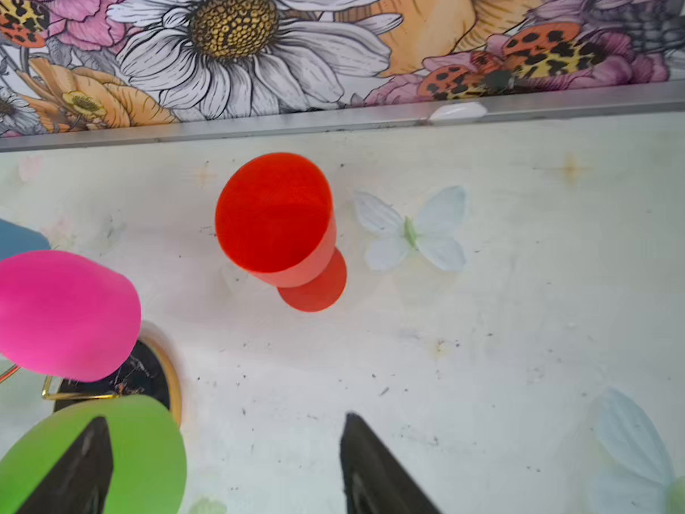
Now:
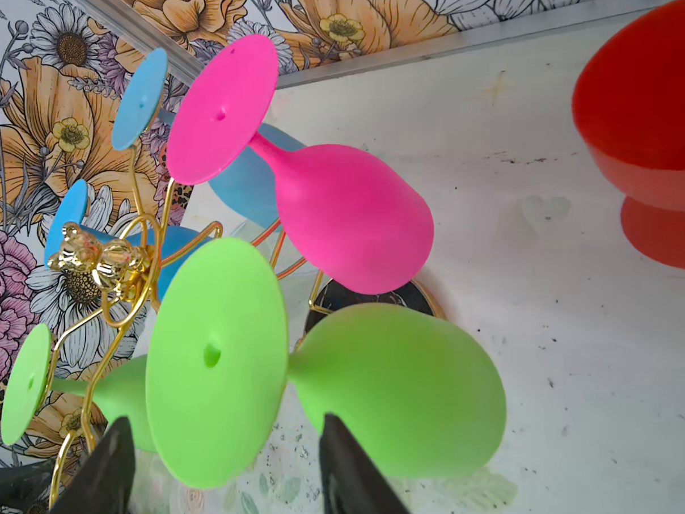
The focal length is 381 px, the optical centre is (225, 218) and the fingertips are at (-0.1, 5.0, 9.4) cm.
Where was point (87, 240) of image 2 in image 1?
out of view
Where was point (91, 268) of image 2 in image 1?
out of view
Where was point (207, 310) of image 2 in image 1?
out of view
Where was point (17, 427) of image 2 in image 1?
out of view
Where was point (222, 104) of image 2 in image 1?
out of view
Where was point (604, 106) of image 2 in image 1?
[228, 227]
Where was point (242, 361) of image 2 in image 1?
out of view
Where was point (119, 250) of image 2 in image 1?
out of view
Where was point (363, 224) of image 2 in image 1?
[67, 327]
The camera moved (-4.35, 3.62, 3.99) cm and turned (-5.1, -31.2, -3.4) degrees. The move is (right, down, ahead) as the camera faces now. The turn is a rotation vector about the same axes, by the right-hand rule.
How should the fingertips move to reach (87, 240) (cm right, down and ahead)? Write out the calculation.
Match in image 1: out of view, so can't triangulate
Depth by eye ≈ 21.6 cm
Right of the camera = (x − centre x) × depth / focal length = (87 − 225) × 21.6 / 381 = -7.8 cm
Down from the camera = (y − centre y) × depth / focal length = (240 − 218) × 21.6 / 381 = 1.2 cm
From the fingertips = (right, down, depth) − fingertips = (-7.8, 1.2, 21.6) − (-0.1, 5.0, 9.4) = (-7.7, -3.8, 12.2) cm
Would closing now pinch that exact spot? no
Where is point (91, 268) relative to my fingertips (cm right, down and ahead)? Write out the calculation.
Match in image 1: out of view, so can't triangulate
Depth by eye ≈ 21.7 cm
Right of the camera ≈ -7.6 cm
Down from the camera ≈ 2.6 cm
From the fingertips = (right, down, depth) − fingertips = (-7.6, 2.6, 21.7) − (-0.1, 5.0, 9.4) = (-7.5, -2.4, 12.3) cm
Would closing now pinch that exact spot? no
